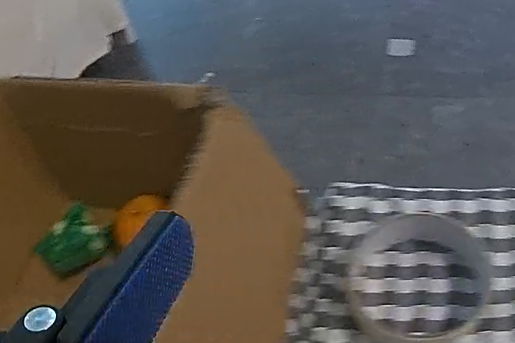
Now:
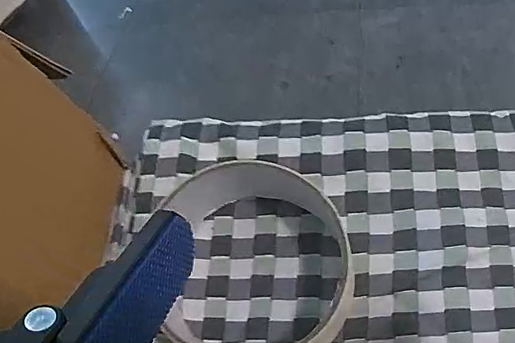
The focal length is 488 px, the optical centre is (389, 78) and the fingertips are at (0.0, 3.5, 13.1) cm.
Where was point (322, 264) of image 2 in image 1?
[465, 283]
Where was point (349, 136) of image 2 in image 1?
[481, 201]
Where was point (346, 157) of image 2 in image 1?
[479, 215]
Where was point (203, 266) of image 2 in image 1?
[376, 284]
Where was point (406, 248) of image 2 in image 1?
out of view
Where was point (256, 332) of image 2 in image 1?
[416, 327]
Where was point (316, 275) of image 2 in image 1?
[460, 290]
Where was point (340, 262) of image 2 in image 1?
[478, 282]
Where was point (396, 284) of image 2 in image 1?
[514, 295]
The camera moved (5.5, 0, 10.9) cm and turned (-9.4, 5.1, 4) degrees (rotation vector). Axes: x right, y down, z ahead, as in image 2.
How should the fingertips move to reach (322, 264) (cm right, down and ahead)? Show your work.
Same point in image 1: (465, 283)
Lens distortion: too large to triangulate
Depth by eye ~ 19.0 cm
Right of the camera ~ -2.8 cm
Down from the camera ~ 7.7 cm
Offset = (right, down, depth) - fingertips = (-2.8, 7.7, 19.0) - (0.0, 3.5, 13.1) = (-2.8, 4.2, 5.9) cm
Between the fingers? no
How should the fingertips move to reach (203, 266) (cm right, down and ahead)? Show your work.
Same point in image 1: (376, 284)
Lens distortion: too large to triangulate
Depth by eye ~ 18.7 cm
Right of the camera ~ -8.0 cm
Down from the camera ~ 8.1 cm
Offset = (right, down, depth) - fingertips = (-8.0, 8.1, 18.7) - (0.0, 3.5, 13.1) = (-8.0, 4.6, 5.6) cm
Between the fingers? no
